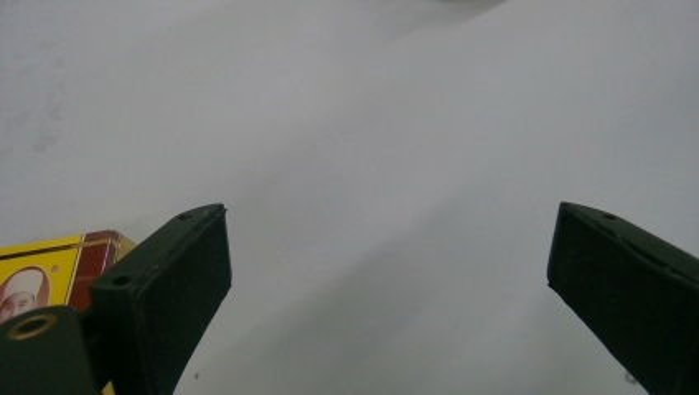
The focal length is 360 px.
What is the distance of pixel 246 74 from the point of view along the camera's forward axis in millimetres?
207

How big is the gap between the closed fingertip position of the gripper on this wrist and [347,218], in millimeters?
44

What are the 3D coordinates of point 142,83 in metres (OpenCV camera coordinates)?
(-0.124, -0.068, 0.212)

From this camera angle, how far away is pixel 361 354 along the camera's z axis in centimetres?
12.9

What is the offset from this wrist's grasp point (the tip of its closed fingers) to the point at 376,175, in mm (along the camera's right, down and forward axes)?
(3, -18, 52)

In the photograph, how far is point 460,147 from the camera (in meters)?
0.170

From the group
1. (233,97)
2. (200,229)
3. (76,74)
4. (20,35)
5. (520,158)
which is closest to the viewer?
(200,229)

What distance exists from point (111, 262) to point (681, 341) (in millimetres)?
162

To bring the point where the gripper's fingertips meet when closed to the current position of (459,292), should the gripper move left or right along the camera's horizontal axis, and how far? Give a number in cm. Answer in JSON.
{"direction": "right", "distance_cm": 3.2}

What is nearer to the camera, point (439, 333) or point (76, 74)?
point (439, 333)

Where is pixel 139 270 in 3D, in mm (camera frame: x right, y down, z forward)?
(-37, 13, 62)

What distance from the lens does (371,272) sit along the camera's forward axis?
5.65 inches

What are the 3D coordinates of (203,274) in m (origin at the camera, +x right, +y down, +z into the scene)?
(-0.033, 0.017, 0.079)

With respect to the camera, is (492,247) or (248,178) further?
(248,178)

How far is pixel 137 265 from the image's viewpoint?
2.52 inches

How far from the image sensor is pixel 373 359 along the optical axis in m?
0.128

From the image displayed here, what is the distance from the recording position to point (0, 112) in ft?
0.687

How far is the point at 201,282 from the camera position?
0.079m

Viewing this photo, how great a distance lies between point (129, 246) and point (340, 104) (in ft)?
0.387

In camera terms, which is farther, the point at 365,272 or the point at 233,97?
the point at 233,97

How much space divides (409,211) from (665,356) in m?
0.098

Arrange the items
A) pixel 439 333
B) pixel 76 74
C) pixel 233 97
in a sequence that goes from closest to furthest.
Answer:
pixel 439 333 → pixel 233 97 → pixel 76 74

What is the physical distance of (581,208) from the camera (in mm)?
87

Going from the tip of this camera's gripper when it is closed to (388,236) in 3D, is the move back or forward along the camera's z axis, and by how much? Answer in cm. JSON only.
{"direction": "forward", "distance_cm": 3.7}

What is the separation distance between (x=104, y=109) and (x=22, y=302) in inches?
4.78

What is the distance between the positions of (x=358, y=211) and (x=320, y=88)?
0.262 feet

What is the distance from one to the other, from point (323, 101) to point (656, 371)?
0.547 feet
